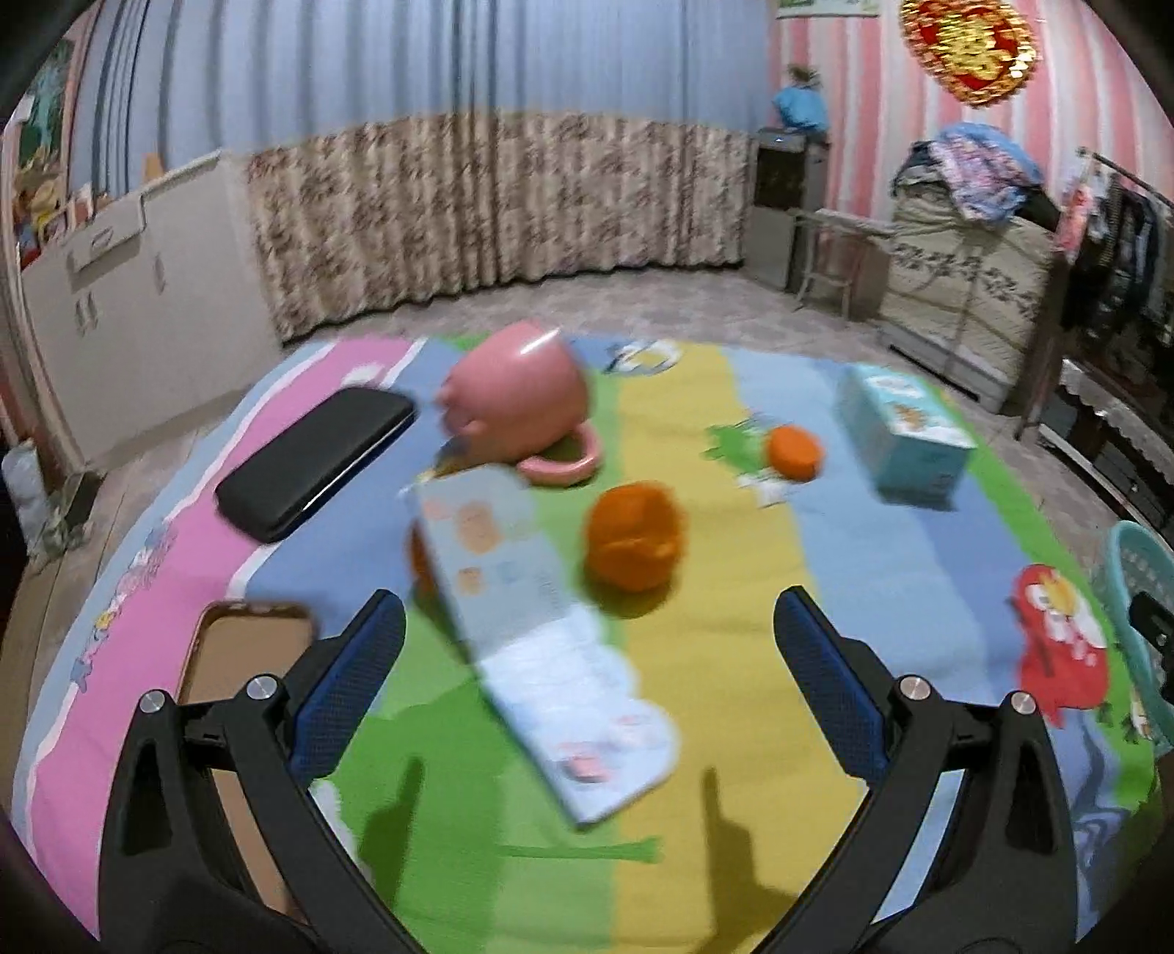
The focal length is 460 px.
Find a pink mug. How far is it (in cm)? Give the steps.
Pixel: (515, 395)
Edge pixels: (485, 339), (554, 485)
Apparent span = sqrt((554 - 485)**2 + (485 - 339)**2) = 161 px
Actual span ~ 9.2 cm
Distance from the camera = focal length * actual span / apparent span = 460 * 9.2 / 161 = 26.3 cm
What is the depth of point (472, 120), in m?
1.596
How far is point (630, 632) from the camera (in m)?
0.182
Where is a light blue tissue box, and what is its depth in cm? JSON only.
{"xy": [910, 445], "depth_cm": 23.1}
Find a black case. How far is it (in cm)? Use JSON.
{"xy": [275, 492], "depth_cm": 22.6}
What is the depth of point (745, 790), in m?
0.125
